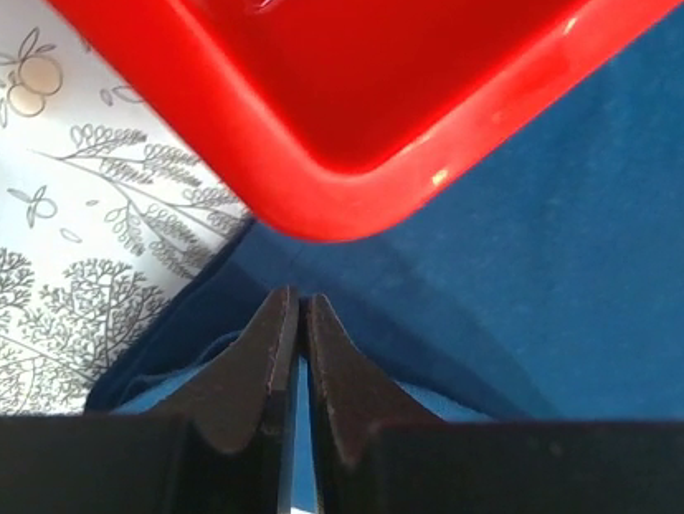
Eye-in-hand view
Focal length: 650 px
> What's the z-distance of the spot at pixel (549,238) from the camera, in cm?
23 cm.
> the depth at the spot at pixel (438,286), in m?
0.23 m.
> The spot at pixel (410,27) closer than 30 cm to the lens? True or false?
True.
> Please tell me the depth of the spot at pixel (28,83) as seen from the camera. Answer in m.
0.15 m.
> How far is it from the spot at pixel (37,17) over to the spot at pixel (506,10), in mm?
106 mm.
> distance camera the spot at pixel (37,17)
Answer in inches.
6 in.
